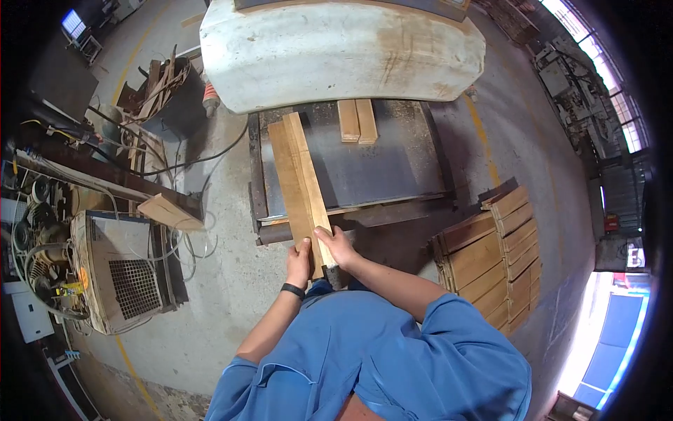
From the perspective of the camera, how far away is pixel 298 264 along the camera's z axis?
1.657ft

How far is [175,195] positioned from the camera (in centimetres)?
107.3

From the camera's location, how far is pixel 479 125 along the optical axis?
1.711 m

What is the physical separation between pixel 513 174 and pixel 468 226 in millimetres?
1386

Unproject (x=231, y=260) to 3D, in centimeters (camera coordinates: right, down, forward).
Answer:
(-70.8, 28.0, 141.7)

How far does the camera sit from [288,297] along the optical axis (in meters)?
0.464

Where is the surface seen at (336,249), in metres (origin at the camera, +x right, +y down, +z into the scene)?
(0.014, 0.068, 0.524)

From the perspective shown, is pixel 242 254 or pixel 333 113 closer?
pixel 333 113

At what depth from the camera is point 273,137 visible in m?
0.589

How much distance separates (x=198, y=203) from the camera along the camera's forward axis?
1.402m

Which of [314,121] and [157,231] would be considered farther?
[157,231]

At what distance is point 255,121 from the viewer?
0.641 meters

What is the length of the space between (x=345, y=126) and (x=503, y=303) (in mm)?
1630

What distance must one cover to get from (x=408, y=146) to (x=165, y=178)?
180.9cm

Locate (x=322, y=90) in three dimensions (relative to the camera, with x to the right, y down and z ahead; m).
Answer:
(-0.021, -0.354, 0.506)

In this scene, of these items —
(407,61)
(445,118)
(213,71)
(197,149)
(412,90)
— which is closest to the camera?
(213,71)

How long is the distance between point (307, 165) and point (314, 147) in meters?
0.118

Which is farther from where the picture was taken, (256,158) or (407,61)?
(256,158)

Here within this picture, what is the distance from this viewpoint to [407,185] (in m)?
0.679

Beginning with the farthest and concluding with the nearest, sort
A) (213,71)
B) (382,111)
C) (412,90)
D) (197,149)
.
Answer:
(197,149) → (382,111) → (412,90) → (213,71)

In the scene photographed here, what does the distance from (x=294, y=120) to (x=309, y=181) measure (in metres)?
0.215

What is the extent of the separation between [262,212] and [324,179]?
0.214 meters

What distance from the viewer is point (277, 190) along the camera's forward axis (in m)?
0.633
